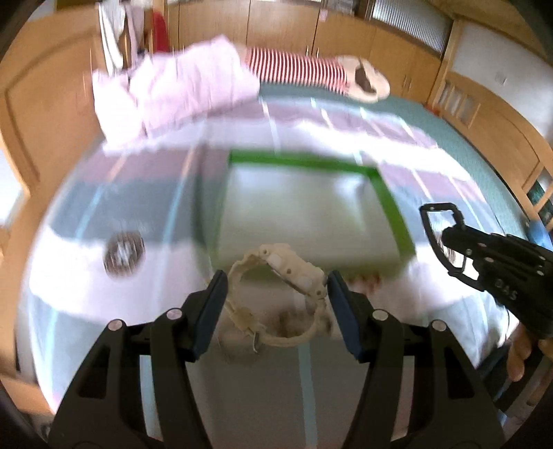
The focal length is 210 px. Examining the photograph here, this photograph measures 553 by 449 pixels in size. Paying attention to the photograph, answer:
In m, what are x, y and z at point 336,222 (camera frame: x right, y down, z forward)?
(0.105, 0.007, 0.363)

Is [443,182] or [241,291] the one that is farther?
[443,182]

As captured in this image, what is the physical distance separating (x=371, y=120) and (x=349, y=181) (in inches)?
19.37

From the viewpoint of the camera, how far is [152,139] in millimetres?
470

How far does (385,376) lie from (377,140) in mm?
697

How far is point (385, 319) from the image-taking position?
70 millimetres

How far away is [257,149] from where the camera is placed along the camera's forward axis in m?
0.480

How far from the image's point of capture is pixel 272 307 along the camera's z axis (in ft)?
0.859

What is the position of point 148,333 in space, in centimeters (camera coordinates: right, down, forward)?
(-5.1, 4.6, 6.5)

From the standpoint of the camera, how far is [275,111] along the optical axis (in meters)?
0.626

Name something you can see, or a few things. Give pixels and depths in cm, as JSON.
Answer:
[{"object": "cream wristwatch", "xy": [283, 272], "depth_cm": 11.9}, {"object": "striped bedspread", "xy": [103, 214], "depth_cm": 31.1}]

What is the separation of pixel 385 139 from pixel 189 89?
2.090 feet

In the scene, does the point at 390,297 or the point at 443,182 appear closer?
the point at 390,297

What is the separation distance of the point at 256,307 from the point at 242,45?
1.248 meters

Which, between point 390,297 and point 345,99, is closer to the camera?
point 390,297

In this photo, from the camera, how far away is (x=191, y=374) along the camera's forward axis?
190mm

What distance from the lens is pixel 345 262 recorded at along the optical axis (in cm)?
24.2

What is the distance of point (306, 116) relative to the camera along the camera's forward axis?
0.627 meters
